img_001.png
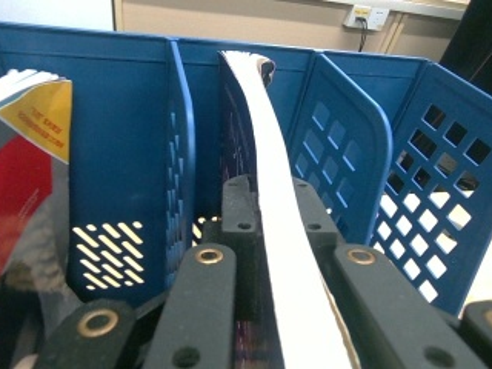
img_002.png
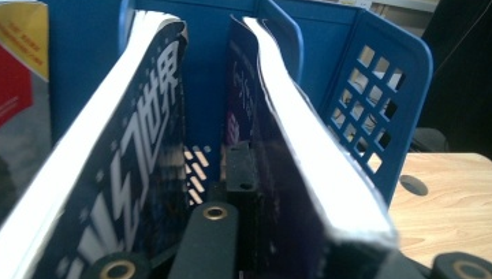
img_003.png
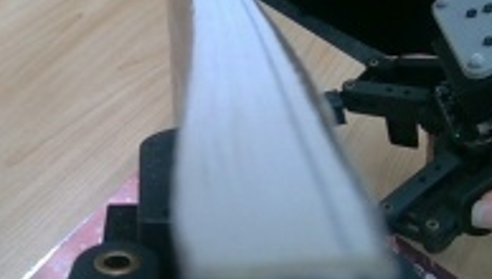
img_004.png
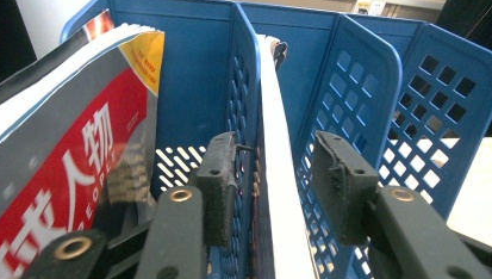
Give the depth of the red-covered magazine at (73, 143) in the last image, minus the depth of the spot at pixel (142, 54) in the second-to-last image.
-32.0 cm
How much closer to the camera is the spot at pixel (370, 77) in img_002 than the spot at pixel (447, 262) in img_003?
18.1 cm
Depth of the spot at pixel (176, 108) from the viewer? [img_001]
14.9 cm
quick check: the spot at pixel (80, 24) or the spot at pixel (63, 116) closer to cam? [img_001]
the spot at pixel (63, 116)
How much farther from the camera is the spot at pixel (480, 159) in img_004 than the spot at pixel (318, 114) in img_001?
34.5 cm
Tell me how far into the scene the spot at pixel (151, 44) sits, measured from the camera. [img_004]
17.1 cm
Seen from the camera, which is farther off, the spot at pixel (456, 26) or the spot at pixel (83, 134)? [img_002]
the spot at pixel (456, 26)
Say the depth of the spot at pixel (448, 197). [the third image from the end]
51.7 cm
